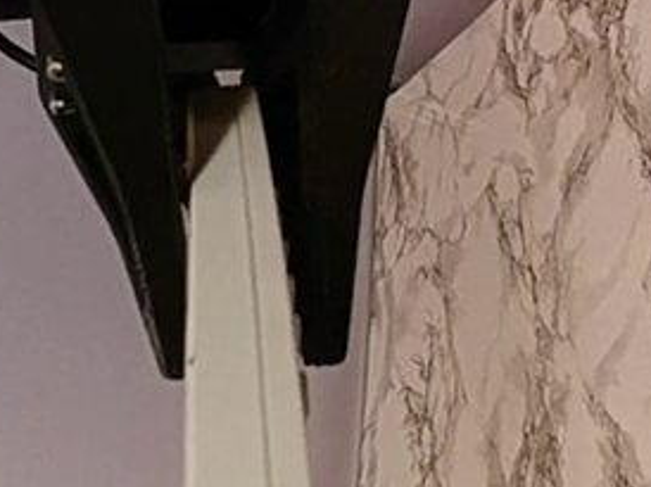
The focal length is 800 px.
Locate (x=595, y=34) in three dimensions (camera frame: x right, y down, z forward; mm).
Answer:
(198, -148, 550)

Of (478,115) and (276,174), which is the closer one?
(276,174)

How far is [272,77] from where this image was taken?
5.92 inches

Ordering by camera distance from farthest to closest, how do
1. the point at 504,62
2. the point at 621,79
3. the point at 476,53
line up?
the point at 476,53, the point at 504,62, the point at 621,79

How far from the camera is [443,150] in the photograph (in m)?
0.711

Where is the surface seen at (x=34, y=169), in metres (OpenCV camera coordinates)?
(-0.257, -0.064, 0.676)

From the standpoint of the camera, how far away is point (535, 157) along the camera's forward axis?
58.4 cm

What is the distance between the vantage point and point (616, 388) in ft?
1.490

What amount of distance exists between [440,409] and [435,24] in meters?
0.375

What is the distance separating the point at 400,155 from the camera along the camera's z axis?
0.784 metres

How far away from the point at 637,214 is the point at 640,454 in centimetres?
14.6

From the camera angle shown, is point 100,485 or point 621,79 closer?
point 621,79

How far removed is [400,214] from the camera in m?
0.752

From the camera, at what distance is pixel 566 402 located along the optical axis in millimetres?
490

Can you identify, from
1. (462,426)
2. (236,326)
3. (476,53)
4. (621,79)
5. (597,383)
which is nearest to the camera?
(236,326)

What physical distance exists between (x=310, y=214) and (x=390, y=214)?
0.630 meters

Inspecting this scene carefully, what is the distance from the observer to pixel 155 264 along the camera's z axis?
133 mm

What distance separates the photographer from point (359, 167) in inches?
5.81

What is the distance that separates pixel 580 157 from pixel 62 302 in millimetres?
427

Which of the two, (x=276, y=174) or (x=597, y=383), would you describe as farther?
(x=597, y=383)

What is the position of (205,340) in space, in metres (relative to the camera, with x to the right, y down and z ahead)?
(-0.016, 0.013, 0.109)

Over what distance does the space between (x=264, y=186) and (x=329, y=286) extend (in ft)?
0.082

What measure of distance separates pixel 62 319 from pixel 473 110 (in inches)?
15.42
